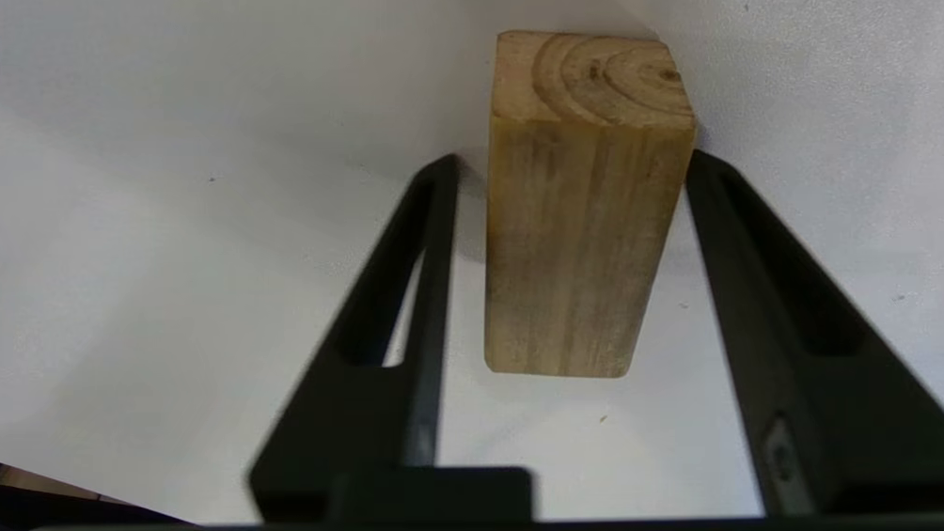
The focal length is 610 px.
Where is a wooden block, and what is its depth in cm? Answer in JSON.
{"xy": [593, 121], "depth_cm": 9.1}
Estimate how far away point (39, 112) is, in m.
0.115
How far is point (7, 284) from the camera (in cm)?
14.4
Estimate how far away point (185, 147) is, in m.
0.121
